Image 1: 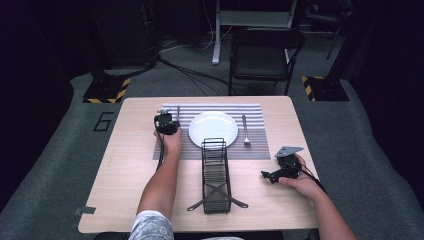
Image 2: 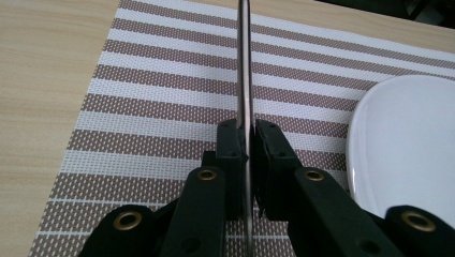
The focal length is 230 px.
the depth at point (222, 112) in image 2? 13.9 cm
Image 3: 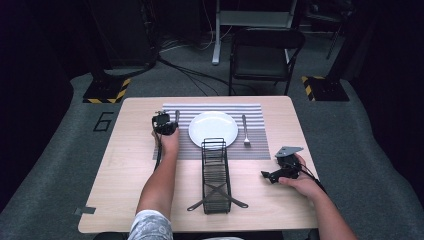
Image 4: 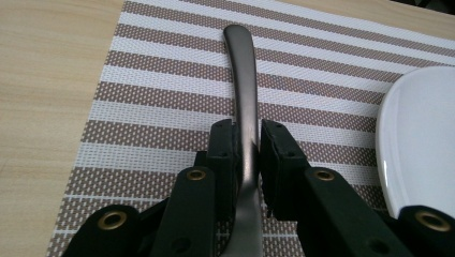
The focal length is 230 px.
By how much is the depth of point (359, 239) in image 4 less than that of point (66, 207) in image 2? 5.0 cm
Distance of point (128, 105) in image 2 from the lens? 12.9 cm
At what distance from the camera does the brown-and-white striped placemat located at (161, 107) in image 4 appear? 11.9 cm
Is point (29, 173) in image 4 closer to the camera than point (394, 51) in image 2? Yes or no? yes
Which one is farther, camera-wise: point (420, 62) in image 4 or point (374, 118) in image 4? point (420, 62) in image 4
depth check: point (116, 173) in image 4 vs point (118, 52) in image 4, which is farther point (118, 52) in image 4
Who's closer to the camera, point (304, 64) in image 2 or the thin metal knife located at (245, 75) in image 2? the thin metal knife located at (245, 75) in image 2
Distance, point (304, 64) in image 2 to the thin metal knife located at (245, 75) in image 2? 9.2 cm
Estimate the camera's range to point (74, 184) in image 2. 10.3 cm
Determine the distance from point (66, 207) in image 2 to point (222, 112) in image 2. 8.8 cm
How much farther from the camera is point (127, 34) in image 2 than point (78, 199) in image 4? 6.5 cm
